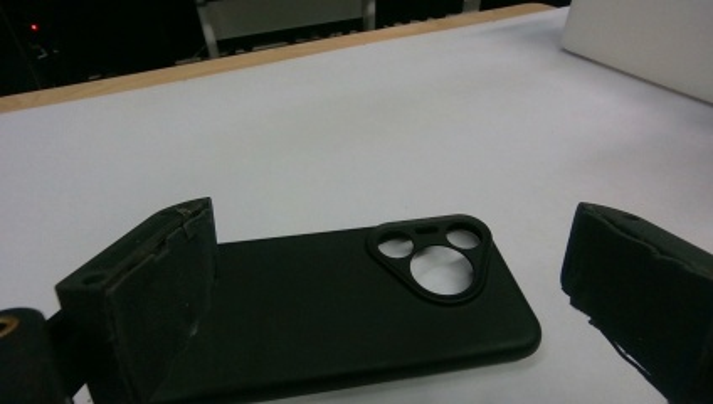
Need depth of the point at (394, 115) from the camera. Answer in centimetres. 30.1 centimetres.
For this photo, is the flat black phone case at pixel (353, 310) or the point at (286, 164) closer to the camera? The flat black phone case at pixel (353, 310).
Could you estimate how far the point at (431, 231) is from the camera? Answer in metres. 0.192 metres.
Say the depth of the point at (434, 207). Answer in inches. 8.6 inches.
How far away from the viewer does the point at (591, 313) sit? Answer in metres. 0.081 metres.
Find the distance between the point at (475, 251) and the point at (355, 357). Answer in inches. 3.0 inches.
